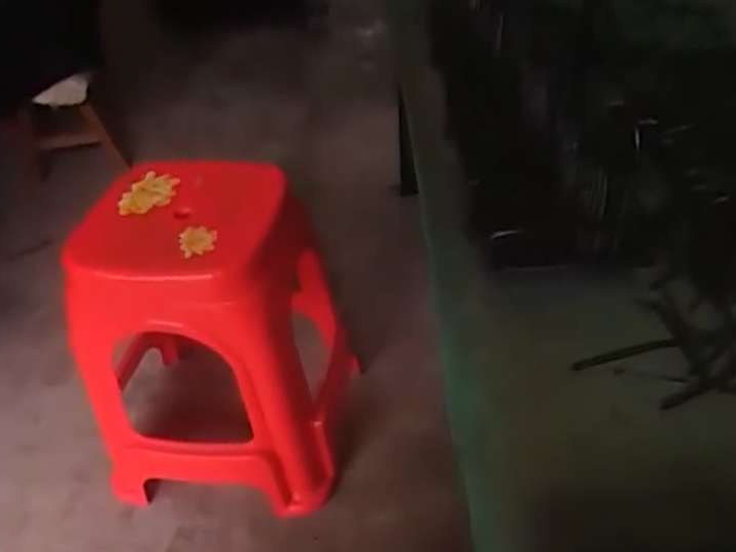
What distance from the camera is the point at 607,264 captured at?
664 millimetres

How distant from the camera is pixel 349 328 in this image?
5.040ft

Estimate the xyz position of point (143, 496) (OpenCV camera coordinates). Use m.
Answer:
(-0.380, 0.374, 1.258)

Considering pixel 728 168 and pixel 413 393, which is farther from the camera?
pixel 413 393

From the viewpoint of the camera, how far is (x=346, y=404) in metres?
1.450

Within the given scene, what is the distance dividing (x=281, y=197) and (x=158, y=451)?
44.9 cm

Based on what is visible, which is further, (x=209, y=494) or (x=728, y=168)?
(x=209, y=494)

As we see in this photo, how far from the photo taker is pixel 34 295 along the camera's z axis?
5.696ft

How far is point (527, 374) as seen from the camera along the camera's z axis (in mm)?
621

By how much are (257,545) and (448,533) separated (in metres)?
0.311

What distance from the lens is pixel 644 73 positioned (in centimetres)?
93.4

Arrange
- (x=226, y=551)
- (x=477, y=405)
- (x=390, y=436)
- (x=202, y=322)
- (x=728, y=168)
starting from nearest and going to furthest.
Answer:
1. (x=477, y=405)
2. (x=728, y=168)
3. (x=202, y=322)
4. (x=226, y=551)
5. (x=390, y=436)

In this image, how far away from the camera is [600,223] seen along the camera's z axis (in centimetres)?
66.2

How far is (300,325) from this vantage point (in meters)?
1.456

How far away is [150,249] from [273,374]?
10.58 inches

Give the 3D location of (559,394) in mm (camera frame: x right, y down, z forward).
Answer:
(159, 99, 604)

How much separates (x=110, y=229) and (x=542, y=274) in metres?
0.710

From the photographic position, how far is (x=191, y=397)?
143.7 centimetres

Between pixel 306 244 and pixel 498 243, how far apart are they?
666mm

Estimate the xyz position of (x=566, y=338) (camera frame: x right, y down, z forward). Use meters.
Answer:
(0.172, 0.054, 0.627)

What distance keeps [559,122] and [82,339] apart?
0.755 metres

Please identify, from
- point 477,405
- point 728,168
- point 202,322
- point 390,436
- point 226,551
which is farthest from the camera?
point 390,436

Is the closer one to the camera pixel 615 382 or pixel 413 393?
pixel 615 382
